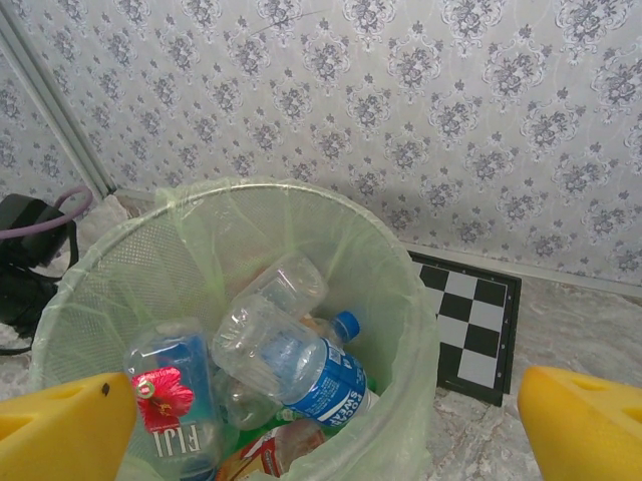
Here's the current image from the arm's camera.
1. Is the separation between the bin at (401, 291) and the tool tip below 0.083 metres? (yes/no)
no
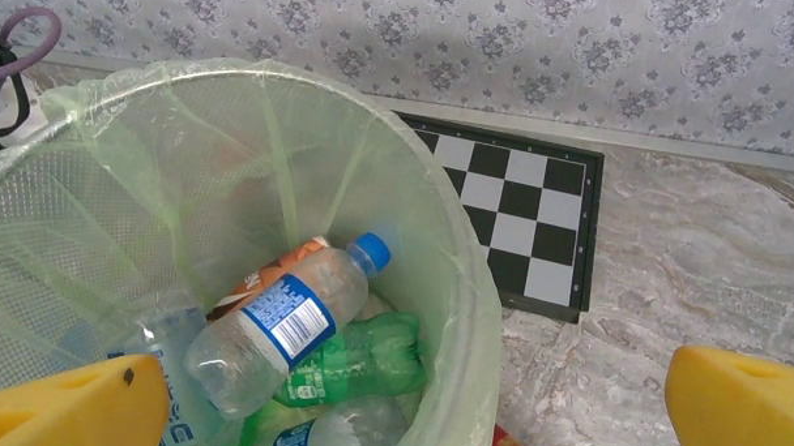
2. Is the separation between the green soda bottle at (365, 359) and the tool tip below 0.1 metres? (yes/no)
no
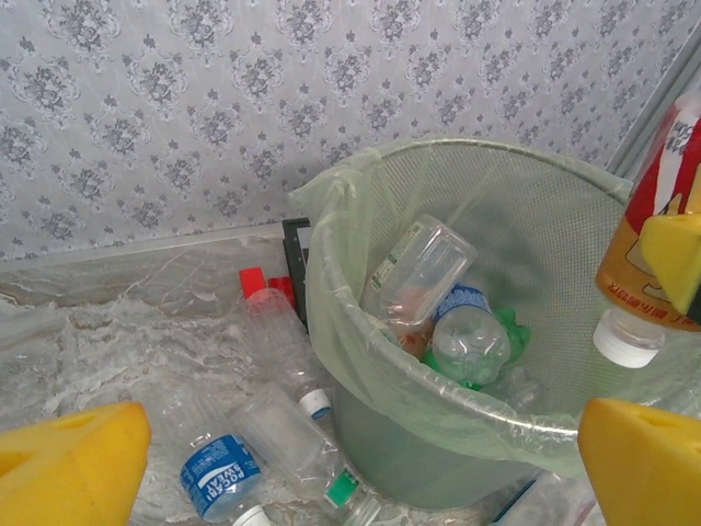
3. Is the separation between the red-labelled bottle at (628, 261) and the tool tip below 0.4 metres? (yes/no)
yes
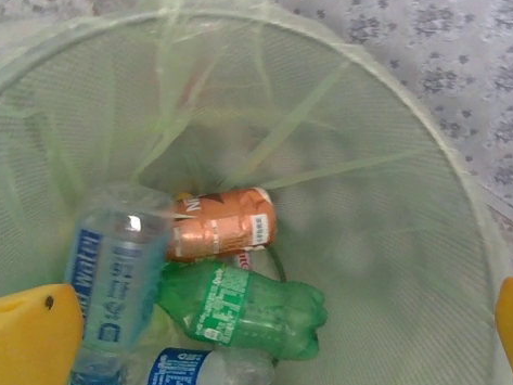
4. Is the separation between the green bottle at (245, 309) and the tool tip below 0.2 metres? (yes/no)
no
